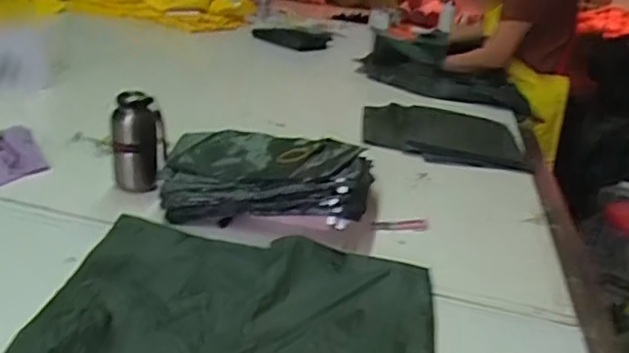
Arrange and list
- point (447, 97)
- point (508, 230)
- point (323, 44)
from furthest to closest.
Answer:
point (323, 44), point (447, 97), point (508, 230)

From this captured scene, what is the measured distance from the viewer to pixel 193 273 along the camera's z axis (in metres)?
0.76

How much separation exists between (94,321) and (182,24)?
6.817 ft

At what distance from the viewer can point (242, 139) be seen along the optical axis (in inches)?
42.43

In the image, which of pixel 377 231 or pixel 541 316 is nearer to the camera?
pixel 541 316

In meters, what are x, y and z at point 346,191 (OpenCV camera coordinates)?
(0.047, 0.022, 0.831)

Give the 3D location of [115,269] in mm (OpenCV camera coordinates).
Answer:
(-256, 120, 738)

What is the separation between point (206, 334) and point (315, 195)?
10.32 inches

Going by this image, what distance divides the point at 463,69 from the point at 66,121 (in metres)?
1.21

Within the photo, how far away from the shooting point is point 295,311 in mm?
720

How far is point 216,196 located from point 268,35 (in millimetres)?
1533

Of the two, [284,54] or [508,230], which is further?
[284,54]

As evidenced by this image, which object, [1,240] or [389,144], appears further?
[389,144]

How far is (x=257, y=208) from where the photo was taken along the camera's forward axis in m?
0.86

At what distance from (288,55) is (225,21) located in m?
0.37

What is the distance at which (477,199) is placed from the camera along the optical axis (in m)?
1.10

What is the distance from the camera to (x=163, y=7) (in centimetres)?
260.7

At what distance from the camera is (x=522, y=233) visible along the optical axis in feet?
3.40

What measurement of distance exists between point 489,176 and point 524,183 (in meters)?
0.07

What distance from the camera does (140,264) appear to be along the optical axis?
759 millimetres

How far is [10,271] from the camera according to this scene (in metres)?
0.81

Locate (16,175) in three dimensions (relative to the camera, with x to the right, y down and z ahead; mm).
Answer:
(-508, -2, 979)

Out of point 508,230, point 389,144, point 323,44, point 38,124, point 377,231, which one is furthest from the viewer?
point 323,44
